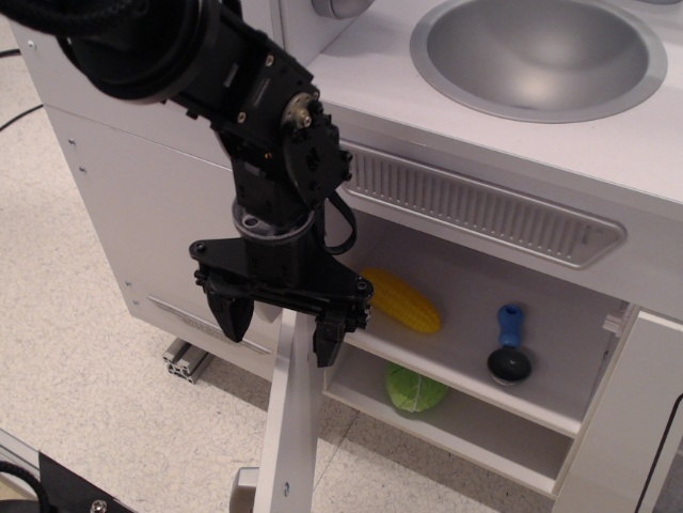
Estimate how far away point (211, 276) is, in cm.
35.8
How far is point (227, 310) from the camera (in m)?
0.363
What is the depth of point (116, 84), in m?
0.187
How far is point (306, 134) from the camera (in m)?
0.260
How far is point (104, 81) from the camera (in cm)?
18.6
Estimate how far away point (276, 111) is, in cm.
24.3
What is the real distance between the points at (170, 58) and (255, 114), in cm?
5.5
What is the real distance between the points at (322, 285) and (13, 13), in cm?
20.2
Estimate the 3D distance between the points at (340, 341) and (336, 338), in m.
0.005
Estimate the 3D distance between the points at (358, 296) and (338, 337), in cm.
3.0
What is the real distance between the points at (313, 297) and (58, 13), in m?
0.223
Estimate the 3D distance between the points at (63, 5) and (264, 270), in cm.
19.1
